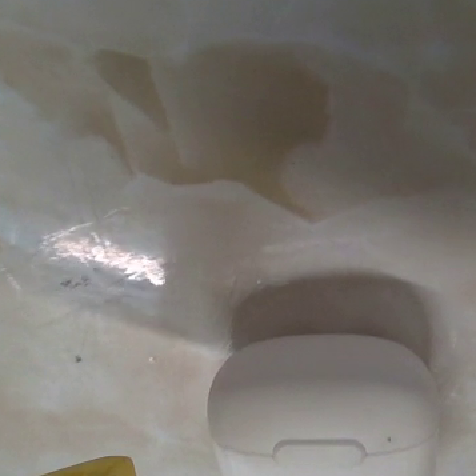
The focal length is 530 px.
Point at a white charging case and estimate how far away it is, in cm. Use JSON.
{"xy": [323, 419], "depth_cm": 9.3}
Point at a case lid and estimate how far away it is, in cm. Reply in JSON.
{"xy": [338, 391], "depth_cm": 9.2}
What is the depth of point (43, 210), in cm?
10.1
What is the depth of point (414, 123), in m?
0.09
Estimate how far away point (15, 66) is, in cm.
8.9
